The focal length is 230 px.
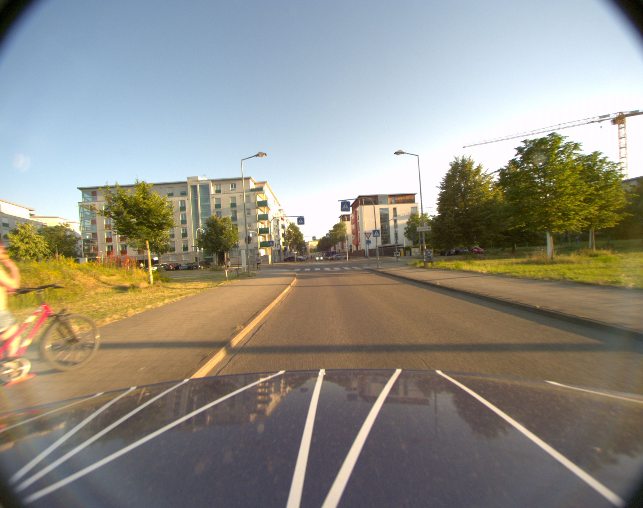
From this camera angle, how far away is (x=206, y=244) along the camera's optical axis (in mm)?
25602

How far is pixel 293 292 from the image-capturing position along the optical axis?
10.1 metres

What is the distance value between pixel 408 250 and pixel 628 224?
26.8 meters

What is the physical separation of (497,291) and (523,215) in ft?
37.0

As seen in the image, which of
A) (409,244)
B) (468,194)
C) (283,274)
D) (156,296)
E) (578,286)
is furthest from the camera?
(409,244)

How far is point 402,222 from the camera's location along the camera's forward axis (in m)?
54.6

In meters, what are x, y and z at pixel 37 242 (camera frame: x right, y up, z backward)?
(-31.12, 1.55, -24.63)

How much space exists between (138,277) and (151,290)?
418cm

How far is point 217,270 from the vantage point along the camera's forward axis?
26011mm

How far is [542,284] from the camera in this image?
8192 millimetres

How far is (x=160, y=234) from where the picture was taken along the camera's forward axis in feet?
38.7

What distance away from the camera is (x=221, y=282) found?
14.6 metres

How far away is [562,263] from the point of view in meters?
13.5

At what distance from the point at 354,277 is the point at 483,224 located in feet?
49.7

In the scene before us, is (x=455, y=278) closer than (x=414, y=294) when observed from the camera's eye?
No

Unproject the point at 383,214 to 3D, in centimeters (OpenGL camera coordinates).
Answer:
(1496, 1037, -5554)

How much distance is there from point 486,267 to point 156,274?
2099cm

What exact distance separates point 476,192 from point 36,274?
2987 centimetres

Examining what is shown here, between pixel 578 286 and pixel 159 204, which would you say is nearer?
pixel 578 286

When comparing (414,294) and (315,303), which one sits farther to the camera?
(414,294)

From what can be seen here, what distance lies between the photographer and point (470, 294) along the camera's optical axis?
7663 mm

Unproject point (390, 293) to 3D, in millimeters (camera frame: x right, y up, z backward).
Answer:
(2665, -1458, -8930)

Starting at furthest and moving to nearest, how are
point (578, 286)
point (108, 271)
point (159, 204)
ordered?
point (108, 271) → point (159, 204) → point (578, 286)
